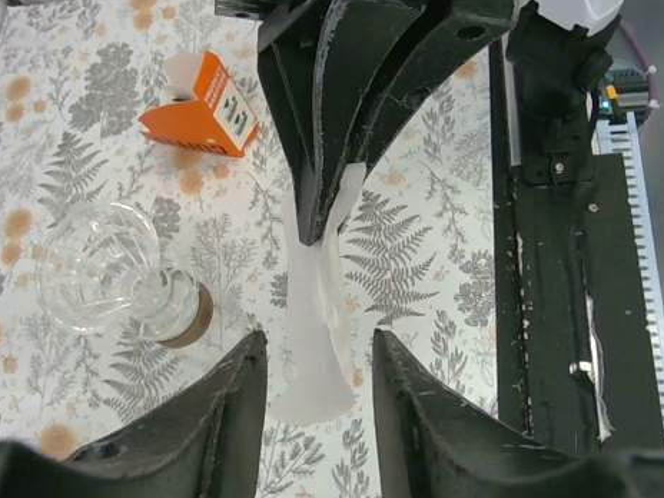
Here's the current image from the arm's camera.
The surface at <281, 128> appears at a camera distance of 22.8 cm.
Out of the surface at <617, 100> and the surface at <17, 12>, the one further from the camera is the surface at <17, 12>.
The surface at <490, 203> appears at a camera distance of 60.0 cm.
In this image, the depth of the surface at <99, 315> is roughly 42.2 cm.
As the crow flies, the surface at <99, 315> to the surface at <17, 12> is 66.6 cm.
The surface at <304, 329> has a depth from the camera of 22.1 cm.
Measured in 3D, the distance from the surface at <480, 165> to the surface at <304, 329> is 45.0 cm.
The estimated distance from the surface at <281, 128> to the surface at <490, 203> is 41.7 cm.
